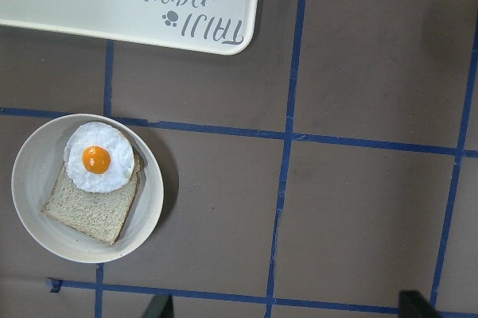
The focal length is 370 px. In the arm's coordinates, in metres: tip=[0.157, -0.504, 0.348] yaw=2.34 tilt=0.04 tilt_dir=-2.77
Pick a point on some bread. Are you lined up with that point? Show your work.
Bread: at (98, 215)
Where the gripper would land: (262, 189)
Error right in the image ≈ -0.220 m
Error up in the image ≈ -0.026 m
Image right, in the arm's axes = (cos(yaw), sin(yaw)) = (cos(2.34), sin(2.34)) = (-0.696, 0.718)
Image up, in the arm's axes = (-sin(yaw), cos(yaw)) = (-0.718, -0.696)
Move = error right · image right + error up · image up = -0.220 · (-0.696, 0.718) + (-0.026) · (-0.718, -0.696) = (0.172, -0.140) m
Target = tip + move = (0.157, -0.504) + (0.172, -0.140) = (0.329, -0.644) m
Distance to move = √(0.172² + (-0.140)²) = 0.222 m
Lined up (within 0.02 m)? 0.222 ≥ 0.02, so no
